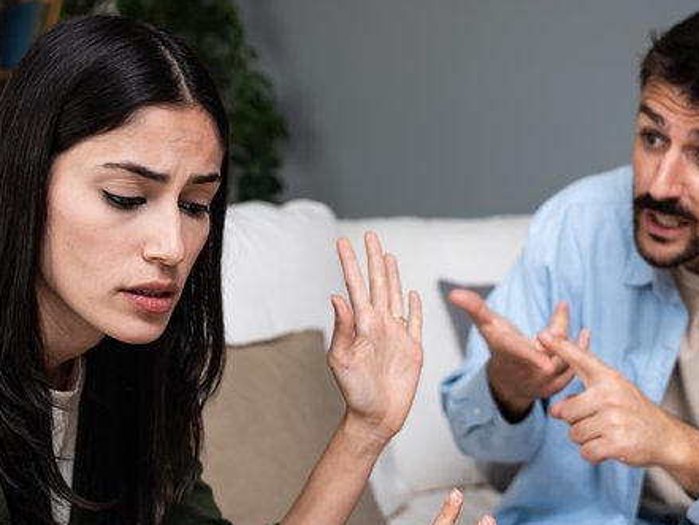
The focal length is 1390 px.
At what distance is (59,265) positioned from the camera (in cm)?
112

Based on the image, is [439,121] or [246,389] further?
[439,121]

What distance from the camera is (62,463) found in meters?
1.27

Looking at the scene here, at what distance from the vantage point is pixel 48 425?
116 cm

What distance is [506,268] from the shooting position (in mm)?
2507

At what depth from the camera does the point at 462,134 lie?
366cm

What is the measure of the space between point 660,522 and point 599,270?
35cm

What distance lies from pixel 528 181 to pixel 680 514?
180 centimetres

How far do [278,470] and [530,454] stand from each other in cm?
34

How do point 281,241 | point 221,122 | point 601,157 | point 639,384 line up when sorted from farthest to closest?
point 601,157
point 281,241
point 639,384
point 221,122

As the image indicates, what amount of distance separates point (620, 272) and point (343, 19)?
2.14 metres

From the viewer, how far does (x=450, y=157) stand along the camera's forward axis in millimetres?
3690

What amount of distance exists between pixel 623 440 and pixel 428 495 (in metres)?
0.86

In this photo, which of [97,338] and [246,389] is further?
[246,389]

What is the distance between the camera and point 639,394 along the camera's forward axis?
1.51 meters

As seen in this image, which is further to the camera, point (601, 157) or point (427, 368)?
point (601, 157)

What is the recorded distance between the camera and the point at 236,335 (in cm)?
201

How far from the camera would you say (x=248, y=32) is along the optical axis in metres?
4.08

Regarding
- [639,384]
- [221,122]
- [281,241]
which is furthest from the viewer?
[281,241]

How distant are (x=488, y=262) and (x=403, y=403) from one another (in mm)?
1151

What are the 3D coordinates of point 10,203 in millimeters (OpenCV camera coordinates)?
(-265, -45, 1104)

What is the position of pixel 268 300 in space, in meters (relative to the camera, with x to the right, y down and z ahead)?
(-0.12, 0.06, 2.09)

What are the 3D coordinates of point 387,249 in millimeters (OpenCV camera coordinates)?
(66, -22, 2428)
